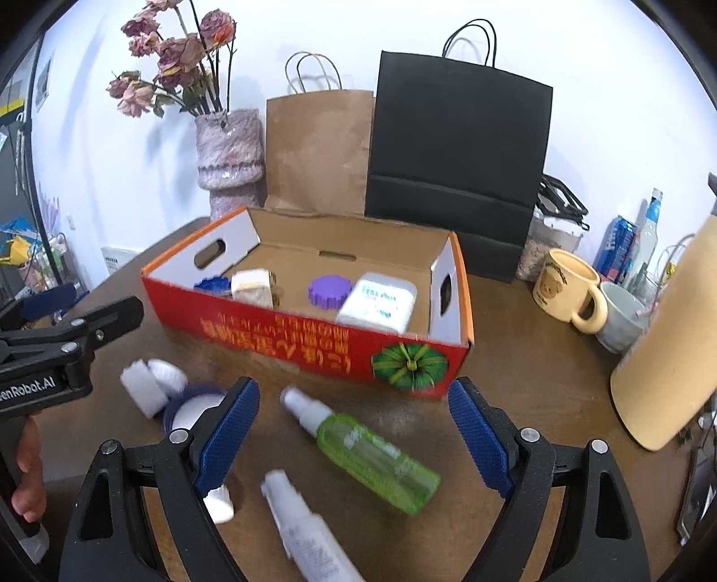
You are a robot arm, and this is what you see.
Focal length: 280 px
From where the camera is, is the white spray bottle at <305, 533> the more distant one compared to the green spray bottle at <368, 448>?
no

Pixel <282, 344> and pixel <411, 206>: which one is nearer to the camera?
pixel <282, 344>

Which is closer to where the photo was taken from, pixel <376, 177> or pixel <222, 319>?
pixel <222, 319>

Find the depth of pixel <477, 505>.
142 mm

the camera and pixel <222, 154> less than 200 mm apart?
no

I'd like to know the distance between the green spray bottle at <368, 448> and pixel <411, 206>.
331 mm

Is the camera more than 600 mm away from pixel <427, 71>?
no

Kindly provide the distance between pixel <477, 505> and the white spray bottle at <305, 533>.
121 mm

